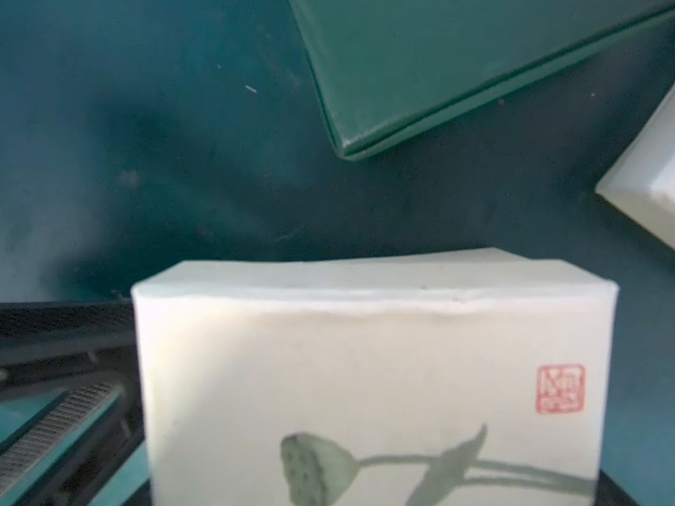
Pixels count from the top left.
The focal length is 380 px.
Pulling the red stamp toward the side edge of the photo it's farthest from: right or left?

left

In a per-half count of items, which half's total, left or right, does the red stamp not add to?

left

